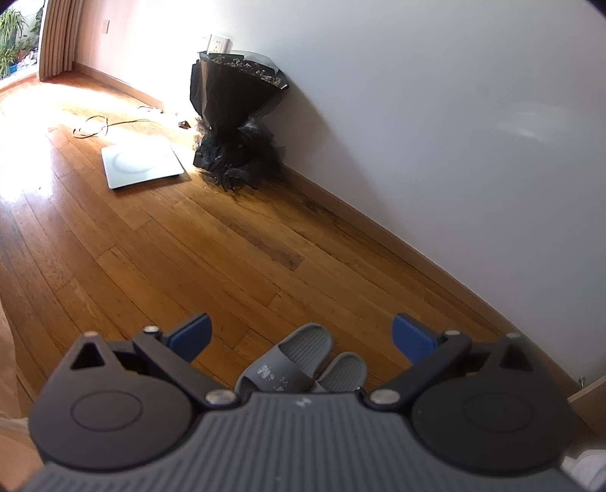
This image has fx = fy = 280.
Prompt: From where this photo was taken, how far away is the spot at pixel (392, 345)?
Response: ~64.5 cm

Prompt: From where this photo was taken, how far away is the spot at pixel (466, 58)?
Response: ~47.9 cm

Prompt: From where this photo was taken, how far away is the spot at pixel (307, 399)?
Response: ~5.9 cm

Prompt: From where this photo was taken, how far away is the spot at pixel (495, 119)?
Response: ~53.3 cm

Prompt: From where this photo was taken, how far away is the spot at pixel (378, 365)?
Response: ~59.4 cm

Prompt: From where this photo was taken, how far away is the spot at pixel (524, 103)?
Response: ~46.8 cm

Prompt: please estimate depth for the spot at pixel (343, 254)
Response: ~79.6 cm

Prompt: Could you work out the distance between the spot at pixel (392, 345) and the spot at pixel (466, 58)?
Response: ~75.1 cm

